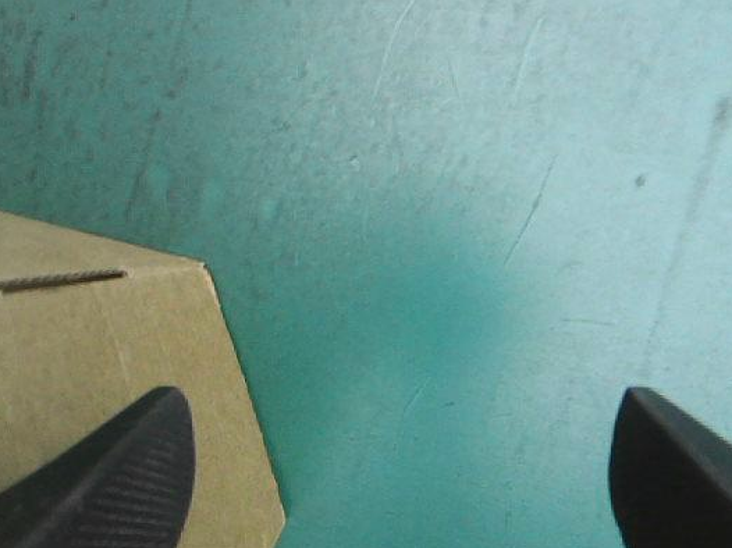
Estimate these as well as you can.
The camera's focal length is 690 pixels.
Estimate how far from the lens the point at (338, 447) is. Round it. Roughly 26 cm
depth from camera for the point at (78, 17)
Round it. Roughly 26 cm
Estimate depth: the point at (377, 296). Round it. Roughly 26 cm
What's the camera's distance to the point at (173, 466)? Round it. Roughly 11 cm
